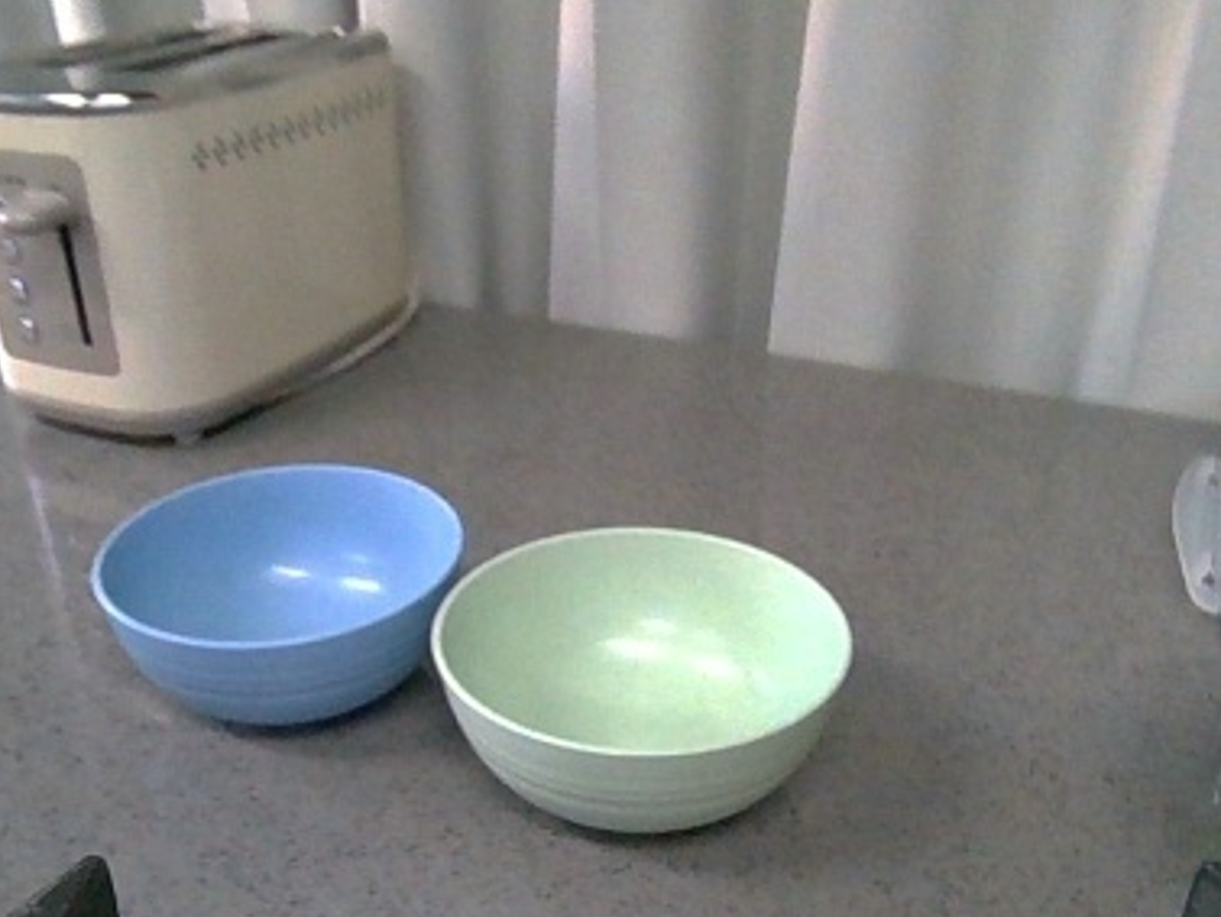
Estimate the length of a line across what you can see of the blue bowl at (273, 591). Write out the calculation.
Physical span ≈ 12.5 cm
Edge pixels: (95, 594), (442, 594)
Span in the image = 442 - 95 = 347 px
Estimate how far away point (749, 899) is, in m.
0.396
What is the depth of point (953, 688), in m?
0.490
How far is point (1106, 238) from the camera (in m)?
0.699
